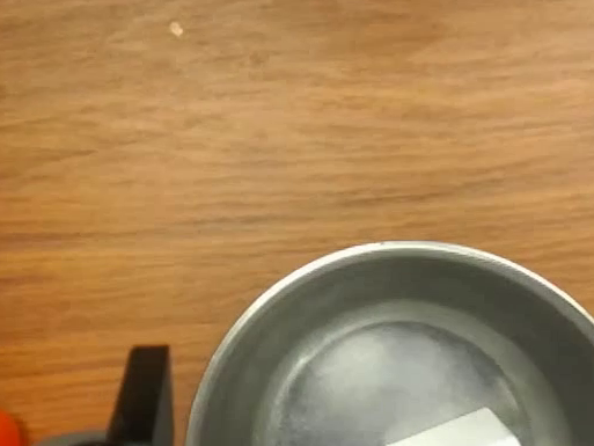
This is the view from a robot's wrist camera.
Input: Estimate the distance from the camera to pixel (253, 191). (Unit: centimeters) Number only.
Output: 28.6
Input: Depth ordering question: pixel (503, 278) in front of pixel (405, 231) relative to the camera? Reply YES or NO.
Output: YES
Input: what is distance of pixel (467, 327) to the camera
(Unit: centimeters) Number only.
Output: 26.1
Input: what depth is pixel (564, 156) at
(Unit: centimeters) Number only.
Output: 28.0
